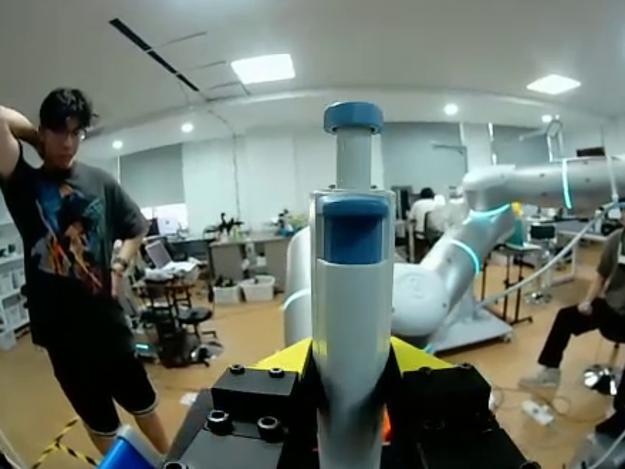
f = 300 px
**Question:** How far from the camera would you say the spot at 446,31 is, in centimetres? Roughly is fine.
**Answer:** 202cm

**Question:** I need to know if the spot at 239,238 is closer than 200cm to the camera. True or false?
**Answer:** False

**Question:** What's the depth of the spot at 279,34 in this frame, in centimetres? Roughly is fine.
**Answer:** 212cm

